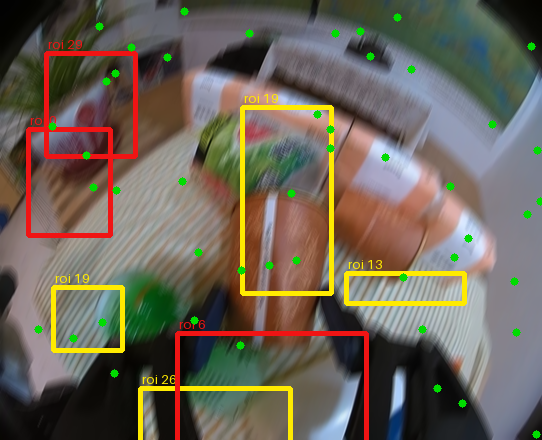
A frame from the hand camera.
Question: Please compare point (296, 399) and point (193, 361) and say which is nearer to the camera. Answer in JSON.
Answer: {"result": "point (193, 361)"}

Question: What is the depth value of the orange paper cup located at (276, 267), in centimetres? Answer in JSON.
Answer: {"result_cm": 10.3}

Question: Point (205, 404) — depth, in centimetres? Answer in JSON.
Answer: {"result_cm": 8.9}

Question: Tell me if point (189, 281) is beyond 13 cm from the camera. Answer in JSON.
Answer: {"result": true}

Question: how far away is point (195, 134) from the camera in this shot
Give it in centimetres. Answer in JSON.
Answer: {"result_cm": 26.2}

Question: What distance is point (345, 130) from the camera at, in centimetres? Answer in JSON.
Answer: {"result_cm": 16.6}

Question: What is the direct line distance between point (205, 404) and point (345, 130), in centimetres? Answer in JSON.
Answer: {"result_cm": 23.7}

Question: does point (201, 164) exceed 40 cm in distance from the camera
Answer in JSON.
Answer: {"result": false}

